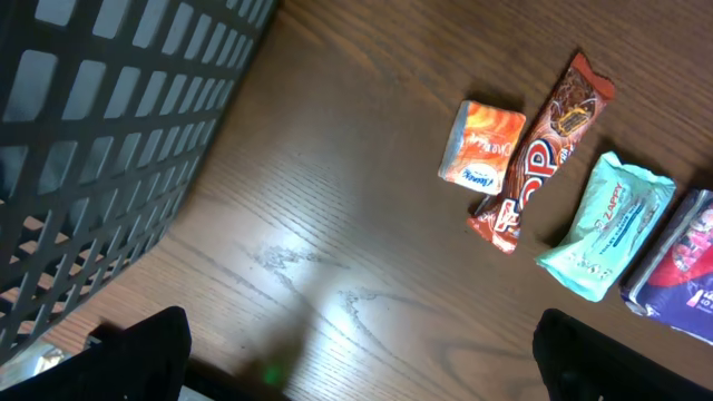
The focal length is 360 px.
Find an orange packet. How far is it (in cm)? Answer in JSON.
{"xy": [482, 145], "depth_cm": 31.1}
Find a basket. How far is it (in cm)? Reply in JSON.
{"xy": [101, 133], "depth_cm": 17.3}
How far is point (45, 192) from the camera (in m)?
0.16
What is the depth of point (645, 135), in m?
0.33
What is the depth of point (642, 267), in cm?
33.2
